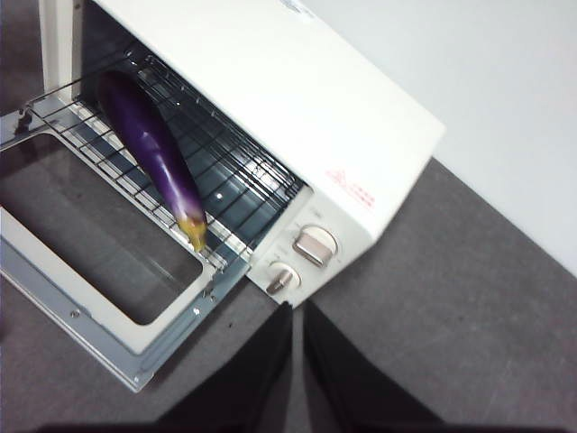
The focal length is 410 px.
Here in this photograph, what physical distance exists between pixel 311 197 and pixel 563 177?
0.574m

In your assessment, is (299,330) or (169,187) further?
(299,330)

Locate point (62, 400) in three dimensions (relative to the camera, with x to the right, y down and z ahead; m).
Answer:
(-0.198, 0.158, 0.346)

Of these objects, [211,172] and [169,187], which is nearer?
[169,187]

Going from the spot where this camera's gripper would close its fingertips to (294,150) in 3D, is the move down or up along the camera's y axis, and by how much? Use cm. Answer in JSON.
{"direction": "up", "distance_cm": 8.2}

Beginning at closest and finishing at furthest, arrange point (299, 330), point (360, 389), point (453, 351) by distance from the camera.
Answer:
point (360, 389)
point (299, 330)
point (453, 351)

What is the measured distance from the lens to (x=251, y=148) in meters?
0.479

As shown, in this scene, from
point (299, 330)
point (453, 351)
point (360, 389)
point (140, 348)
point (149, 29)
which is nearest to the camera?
point (360, 389)

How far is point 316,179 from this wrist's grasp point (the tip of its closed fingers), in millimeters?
206

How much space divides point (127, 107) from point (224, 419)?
1.227 ft

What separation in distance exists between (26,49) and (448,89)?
2.068 feet

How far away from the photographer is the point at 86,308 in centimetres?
35.5

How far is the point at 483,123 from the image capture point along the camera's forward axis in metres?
0.704

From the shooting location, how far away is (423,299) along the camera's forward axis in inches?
22.92

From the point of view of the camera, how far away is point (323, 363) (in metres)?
0.082

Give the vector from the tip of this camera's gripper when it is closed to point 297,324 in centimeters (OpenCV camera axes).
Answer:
(0.2, 9.9, 35.6)

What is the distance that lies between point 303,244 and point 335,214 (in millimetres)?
41

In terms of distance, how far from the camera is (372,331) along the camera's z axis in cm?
51.9

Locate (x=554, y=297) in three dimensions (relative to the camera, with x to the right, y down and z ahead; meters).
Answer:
(0.455, 0.144, 0.716)

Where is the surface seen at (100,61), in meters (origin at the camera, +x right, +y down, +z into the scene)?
(-0.206, -0.162, 0.431)

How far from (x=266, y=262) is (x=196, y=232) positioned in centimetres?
8.2

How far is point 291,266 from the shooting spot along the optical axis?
0.396 m

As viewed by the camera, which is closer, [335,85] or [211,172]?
[335,85]

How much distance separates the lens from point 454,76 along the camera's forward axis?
0.682 meters

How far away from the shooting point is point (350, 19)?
71.4cm

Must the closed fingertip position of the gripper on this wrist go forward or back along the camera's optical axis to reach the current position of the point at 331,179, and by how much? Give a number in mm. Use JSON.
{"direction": "forward", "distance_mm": 203}

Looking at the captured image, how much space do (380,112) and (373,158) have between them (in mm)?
68
